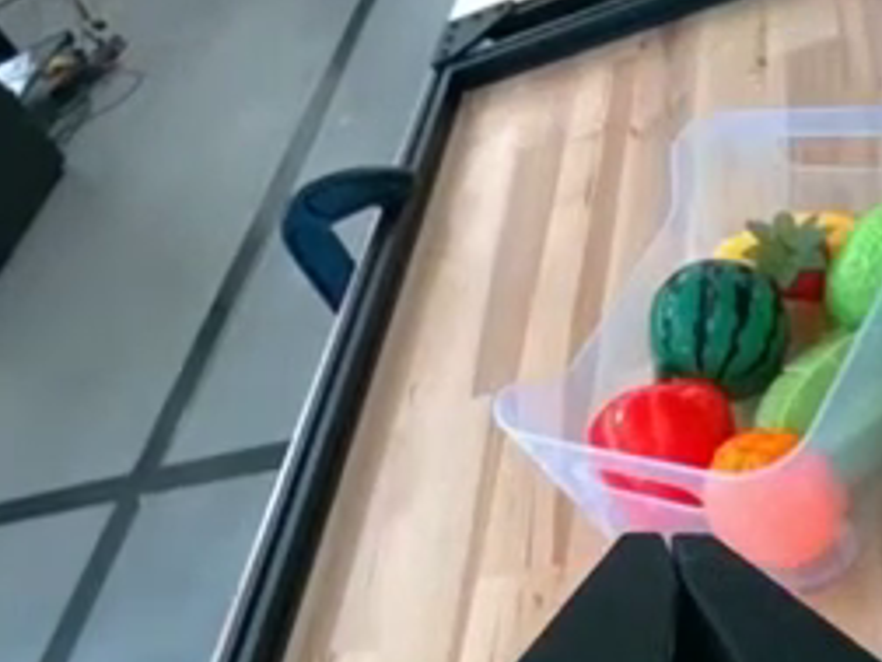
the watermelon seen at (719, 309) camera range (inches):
18
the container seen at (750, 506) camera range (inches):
15
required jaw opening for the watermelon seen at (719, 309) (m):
0.06
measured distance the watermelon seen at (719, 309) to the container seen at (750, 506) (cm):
10
